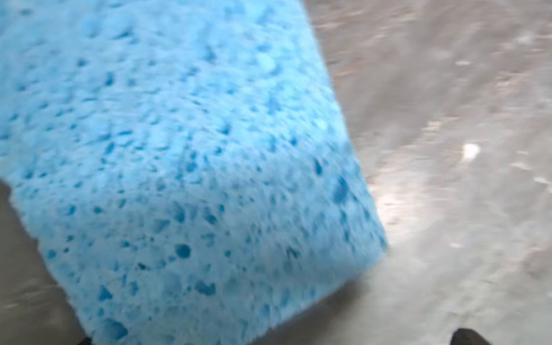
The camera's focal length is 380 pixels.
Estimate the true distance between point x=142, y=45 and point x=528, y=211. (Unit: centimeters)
I'd say 13.6 cm.
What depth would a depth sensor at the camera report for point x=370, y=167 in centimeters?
That's 11.5 cm.
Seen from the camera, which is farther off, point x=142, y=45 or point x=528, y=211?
Looks like point x=528, y=211.
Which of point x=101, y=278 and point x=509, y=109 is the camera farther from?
point x=509, y=109
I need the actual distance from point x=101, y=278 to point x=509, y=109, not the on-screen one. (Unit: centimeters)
About 13.3 cm, straight-line.
